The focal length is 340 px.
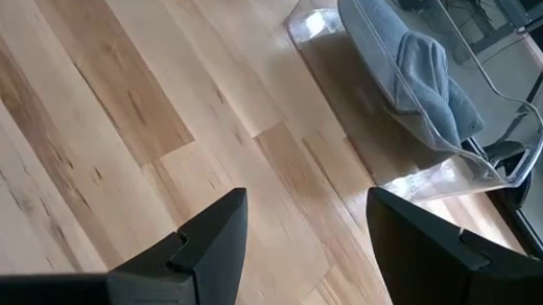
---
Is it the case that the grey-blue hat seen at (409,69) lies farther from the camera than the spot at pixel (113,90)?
Yes

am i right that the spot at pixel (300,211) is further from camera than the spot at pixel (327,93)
No

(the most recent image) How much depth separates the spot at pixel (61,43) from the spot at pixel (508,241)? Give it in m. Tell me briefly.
Estimated 0.212 m.

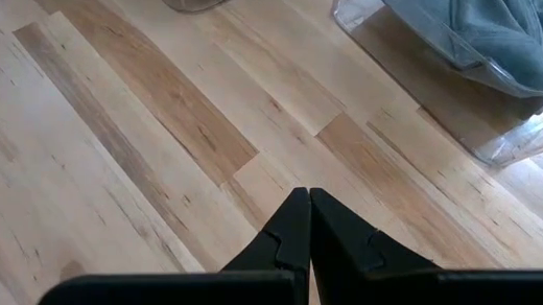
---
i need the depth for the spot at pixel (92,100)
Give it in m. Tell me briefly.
Close to 0.283 m.

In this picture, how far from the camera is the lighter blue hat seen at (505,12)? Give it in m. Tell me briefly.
Roughly 0.262 m.

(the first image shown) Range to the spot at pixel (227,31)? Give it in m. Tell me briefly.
Close to 0.300 m.

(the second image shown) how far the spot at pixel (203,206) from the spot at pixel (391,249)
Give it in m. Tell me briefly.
Straight line: 0.205 m.

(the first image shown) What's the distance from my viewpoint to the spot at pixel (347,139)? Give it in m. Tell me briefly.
Roughly 0.335 m.

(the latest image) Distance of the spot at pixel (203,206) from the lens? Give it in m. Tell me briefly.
Depth: 0.255 m.

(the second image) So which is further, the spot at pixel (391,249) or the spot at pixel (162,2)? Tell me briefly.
the spot at pixel (162,2)

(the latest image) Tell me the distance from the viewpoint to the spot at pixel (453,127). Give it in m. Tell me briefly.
Roughly 0.304 m from the viewpoint.

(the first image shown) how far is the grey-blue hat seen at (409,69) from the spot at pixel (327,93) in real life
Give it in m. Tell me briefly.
It's about 0.083 m.

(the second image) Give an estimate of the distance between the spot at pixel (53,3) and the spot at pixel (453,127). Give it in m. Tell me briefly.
It comes to 0.394 m.

